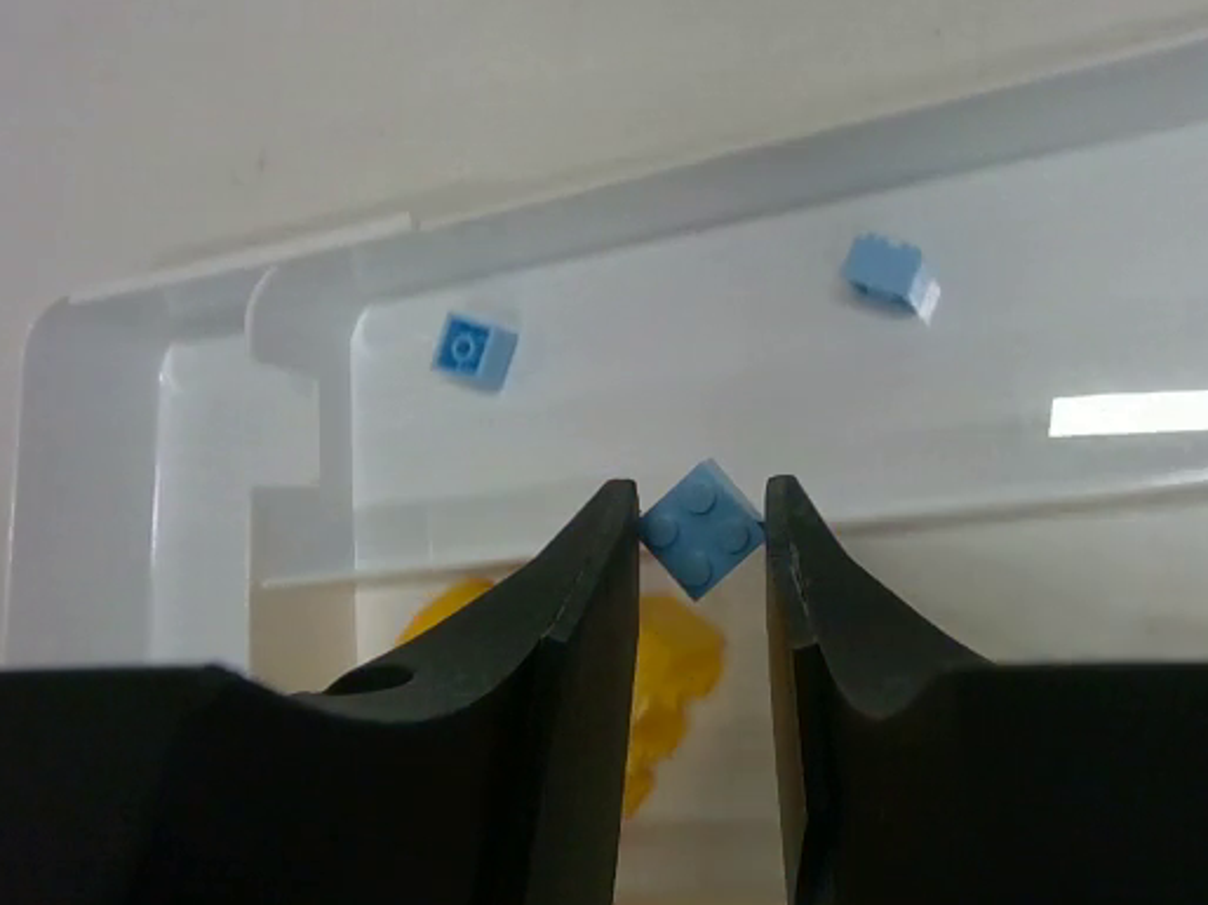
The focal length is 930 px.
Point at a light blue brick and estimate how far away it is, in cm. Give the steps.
Pixel: (706, 532)
Edge pixels: (660, 565), (741, 494)
Size in the image = sqrt((741 - 660)^2 + (565 - 494)^2) = 108 px
Physical size: about 1.7 cm
Depth = focal length * physical size / size in the image = 930 * 1.7 / 108 = 14.6 cm
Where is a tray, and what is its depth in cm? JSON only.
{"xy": [922, 144], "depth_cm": 20.1}
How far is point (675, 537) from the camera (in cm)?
15.0
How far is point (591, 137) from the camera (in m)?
0.254
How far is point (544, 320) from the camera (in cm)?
24.5
